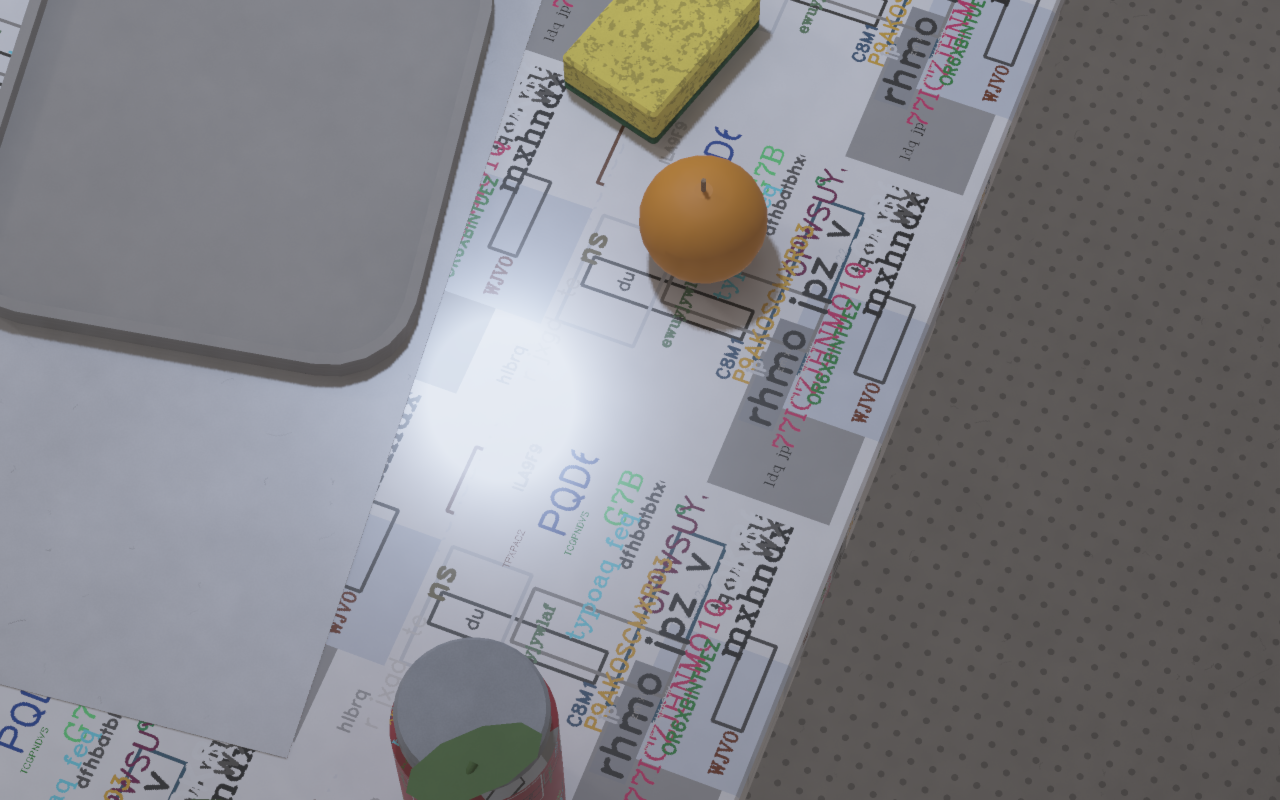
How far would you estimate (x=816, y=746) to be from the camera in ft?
8.188

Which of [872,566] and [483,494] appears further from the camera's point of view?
[872,566]

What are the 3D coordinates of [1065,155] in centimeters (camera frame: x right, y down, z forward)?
(33.4, -19.2, 270.8)

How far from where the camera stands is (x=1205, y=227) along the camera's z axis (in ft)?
8.787

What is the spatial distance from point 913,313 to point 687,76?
0.575ft

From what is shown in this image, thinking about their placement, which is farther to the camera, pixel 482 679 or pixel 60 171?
pixel 60 171

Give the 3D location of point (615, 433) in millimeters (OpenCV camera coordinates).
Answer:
(-13, 17, 1776)

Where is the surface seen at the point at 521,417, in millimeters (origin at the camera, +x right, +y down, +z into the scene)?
(-61, 9, 1781)

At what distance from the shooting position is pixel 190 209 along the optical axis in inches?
72.15

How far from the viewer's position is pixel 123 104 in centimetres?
186.1

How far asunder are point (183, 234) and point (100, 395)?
0.101 metres

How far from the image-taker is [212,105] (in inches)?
73.25

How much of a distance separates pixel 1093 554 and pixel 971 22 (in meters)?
0.765

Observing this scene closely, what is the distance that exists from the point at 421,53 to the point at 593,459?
26.0 cm

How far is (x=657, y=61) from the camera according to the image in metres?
1.837

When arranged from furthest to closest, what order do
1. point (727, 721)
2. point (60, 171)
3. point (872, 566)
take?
point (872, 566) → point (60, 171) → point (727, 721)

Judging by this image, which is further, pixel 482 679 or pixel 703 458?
pixel 703 458

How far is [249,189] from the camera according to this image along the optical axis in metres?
1.838

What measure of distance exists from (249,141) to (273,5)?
8.6 centimetres

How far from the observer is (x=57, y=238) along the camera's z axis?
1.826 meters

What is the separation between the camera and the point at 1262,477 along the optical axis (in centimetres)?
258.5

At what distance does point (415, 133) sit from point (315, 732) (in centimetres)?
34.2

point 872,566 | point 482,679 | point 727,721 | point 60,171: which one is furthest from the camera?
point 872,566
